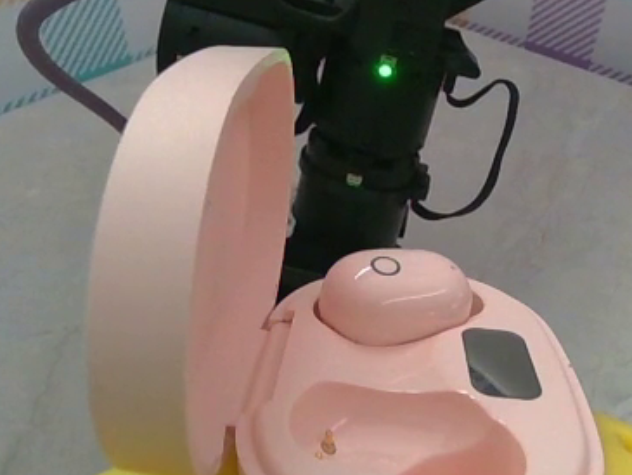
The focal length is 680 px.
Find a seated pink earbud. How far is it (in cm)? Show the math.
Location: (392, 295)
Endpoints: (319, 298), (473, 298)
Apparent size = 473 − 319 = 154 px
Actual size ≈ 2.1 cm
Distance = focal length × actual size / apparent size = 680 × 2.1 / 154 = 9.3 cm
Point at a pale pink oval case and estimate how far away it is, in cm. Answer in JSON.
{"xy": [402, 408], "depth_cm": 7.4}
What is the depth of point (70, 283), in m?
0.446
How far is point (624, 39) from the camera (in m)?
0.791
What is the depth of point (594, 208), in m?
0.562
